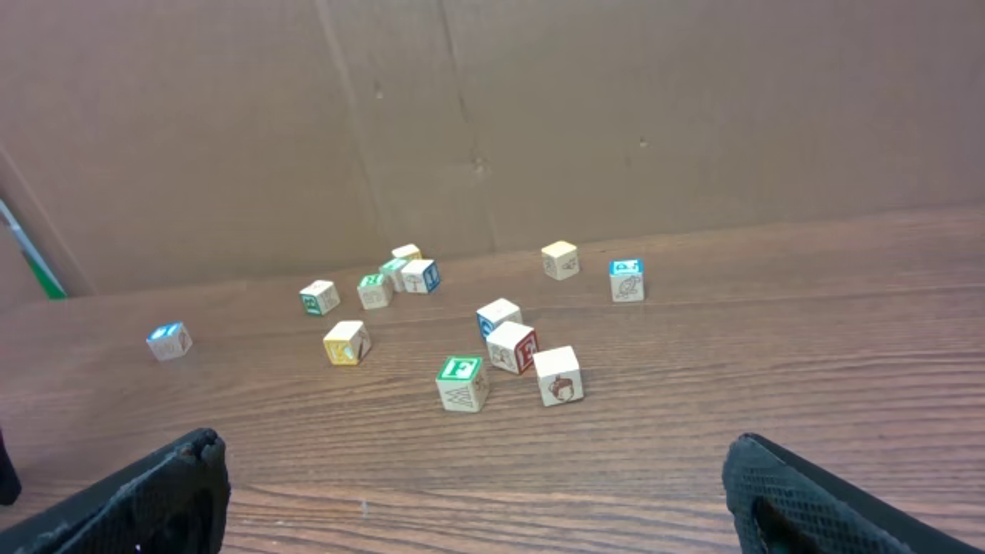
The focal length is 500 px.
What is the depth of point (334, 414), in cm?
41.8
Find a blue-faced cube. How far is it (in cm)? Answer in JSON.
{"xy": [170, 340], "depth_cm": 56.4}
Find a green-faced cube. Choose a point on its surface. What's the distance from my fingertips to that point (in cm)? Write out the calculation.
Where the fingertips would meet: pixel (487, 458), depth ≈ 9.5 cm
Green-faced cube: pixel (464, 383), depth ≈ 37.6 cm
Ahead = object depth - fingertip depth = 37.6 - 9.5 = 28.1 cm
Right of the fingertips ≈ -1.8 cm
Down from the fingertips ≈ 4.7 cm
Straight-line distance = sqrt(ahead^2 + right^2 + down^2) = sqrt(28.1^2 + (-1.8)^2 + 4.7^2) = 28.5 cm
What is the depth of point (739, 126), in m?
0.535
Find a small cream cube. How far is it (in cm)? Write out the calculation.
Location: (559, 371)
Edge pixels: (554, 350), (564, 401)
Size in pixels = sqrt((564 - 554)^2 + (401 - 350)^2) = 52 px
Actual size ≈ 3.8 cm
Depth = focal length * actual size / size in pixels = 500 * 3.8 / 52 = 36.5 cm
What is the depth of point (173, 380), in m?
0.526
